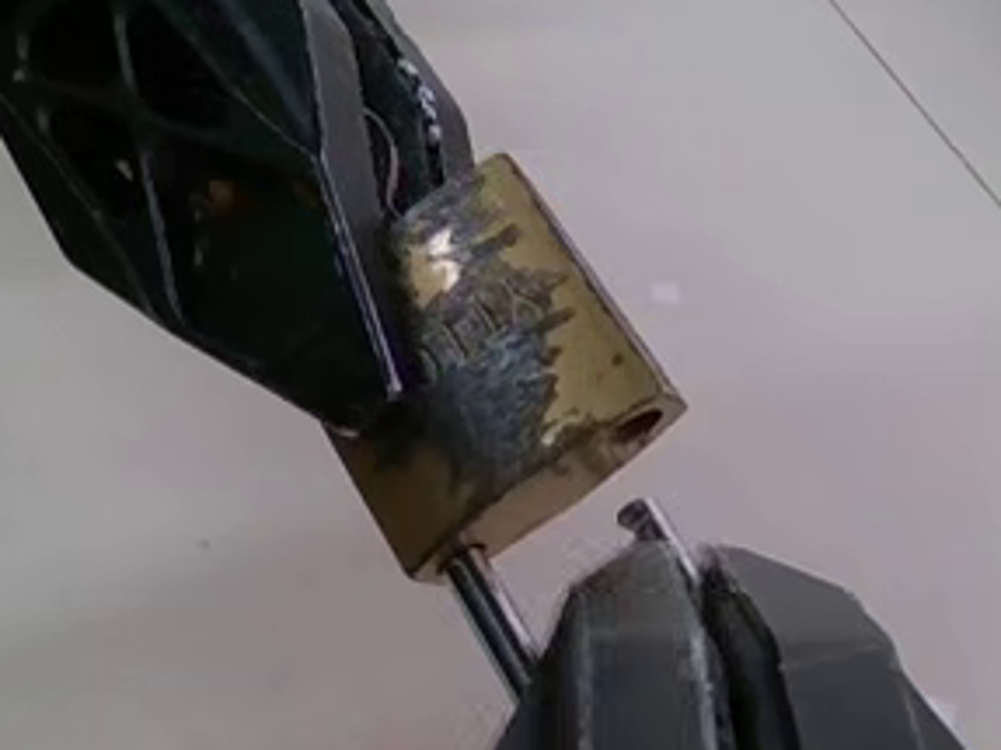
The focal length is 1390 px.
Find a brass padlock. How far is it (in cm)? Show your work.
Position in the image: (510, 364)
Endpoints: (343, 460), (598, 284)
Apparent size = sqrt((598 - 343)^2 + (460 - 284)^2) = 310 px
Actual size ≈ 2.4 cm
Distance = focal length * actual size / apparent size = 1390 * 2.4 / 310 = 10.8 cm
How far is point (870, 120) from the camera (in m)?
0.31
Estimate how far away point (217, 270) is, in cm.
10.4
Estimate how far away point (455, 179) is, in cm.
10.5
